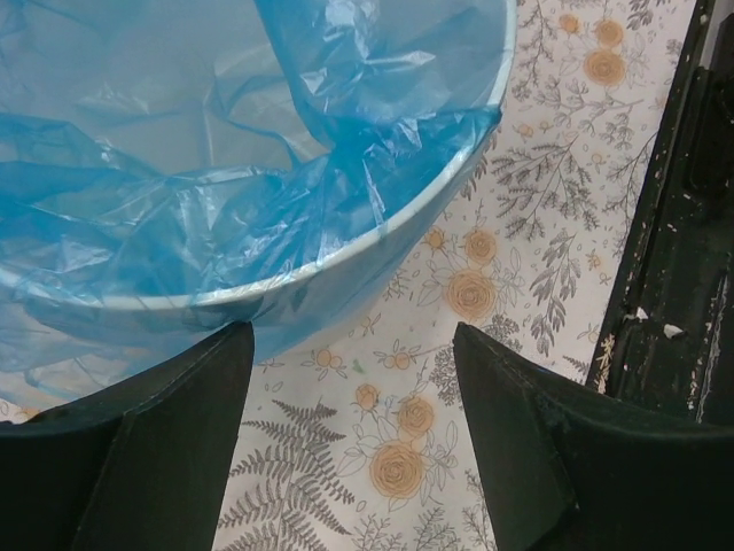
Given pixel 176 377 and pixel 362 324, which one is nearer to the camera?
pixel 176 377

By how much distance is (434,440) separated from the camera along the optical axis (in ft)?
1.104

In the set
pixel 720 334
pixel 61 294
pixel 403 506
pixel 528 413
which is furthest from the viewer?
pixel 720 334

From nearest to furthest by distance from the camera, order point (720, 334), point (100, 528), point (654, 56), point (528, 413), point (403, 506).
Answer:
1. point (100, 528)
2. point (528, 413)
3. point (403, 506)
4. point (720, 334)
5. point (654, 56)

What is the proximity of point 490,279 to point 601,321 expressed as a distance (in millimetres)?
96

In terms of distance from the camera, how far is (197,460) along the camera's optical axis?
99 millimetres

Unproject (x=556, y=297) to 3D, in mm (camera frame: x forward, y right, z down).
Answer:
(365, 162, 15)

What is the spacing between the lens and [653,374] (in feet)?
1.166

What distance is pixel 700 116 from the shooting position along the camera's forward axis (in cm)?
41.0

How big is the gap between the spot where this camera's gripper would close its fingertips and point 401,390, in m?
0.209

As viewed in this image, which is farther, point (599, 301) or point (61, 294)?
point (599, 301)

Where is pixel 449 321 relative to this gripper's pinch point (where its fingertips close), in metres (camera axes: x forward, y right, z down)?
(0.209, 0.074, 0.016)

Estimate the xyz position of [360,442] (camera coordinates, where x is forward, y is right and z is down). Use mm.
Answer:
(335, 2, 121)

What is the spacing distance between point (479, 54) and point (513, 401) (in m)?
0.110

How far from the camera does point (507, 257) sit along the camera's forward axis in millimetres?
372

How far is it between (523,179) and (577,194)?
0.159 feet

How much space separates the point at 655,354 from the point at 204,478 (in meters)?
0.376

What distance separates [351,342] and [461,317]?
9.0 centimetres

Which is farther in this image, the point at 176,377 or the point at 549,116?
the point at 549,116

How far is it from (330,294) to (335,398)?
0.692 ft

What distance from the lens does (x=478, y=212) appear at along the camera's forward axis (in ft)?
1.249

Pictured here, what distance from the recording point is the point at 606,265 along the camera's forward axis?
0.374m

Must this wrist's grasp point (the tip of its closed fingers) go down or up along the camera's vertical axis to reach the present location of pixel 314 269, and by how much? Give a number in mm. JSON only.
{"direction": "up", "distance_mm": 21}

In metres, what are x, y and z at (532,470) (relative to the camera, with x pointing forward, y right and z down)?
(0.084, 0.033, 0.036)

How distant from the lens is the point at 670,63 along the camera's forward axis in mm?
423

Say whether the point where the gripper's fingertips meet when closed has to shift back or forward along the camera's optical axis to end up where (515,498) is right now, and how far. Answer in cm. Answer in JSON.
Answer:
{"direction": "back", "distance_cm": 5.7}

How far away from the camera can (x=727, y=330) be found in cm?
36.4
